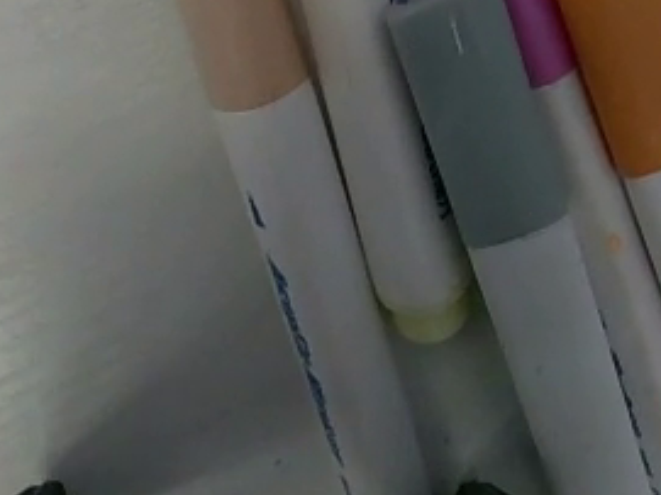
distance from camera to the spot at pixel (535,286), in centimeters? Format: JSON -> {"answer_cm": 12.3}
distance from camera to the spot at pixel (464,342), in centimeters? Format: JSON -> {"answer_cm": 13.6}
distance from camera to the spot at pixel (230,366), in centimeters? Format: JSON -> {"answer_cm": 13.9}
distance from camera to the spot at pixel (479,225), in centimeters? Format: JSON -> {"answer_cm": 12.0}
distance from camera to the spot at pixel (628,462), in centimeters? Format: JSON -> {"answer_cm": 13.4}
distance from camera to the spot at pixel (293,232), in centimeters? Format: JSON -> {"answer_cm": 12.4}
